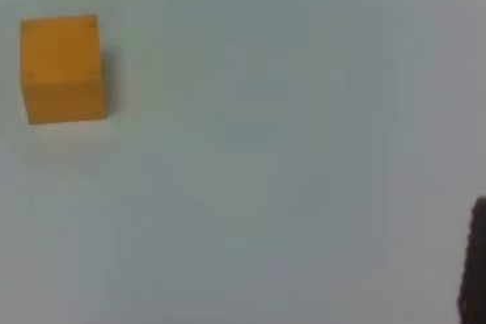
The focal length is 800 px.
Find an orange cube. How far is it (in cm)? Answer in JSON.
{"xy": [60, 78], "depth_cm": 38.1}
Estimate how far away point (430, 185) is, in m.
0.398
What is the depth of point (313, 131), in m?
0.416
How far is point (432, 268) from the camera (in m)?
0.371
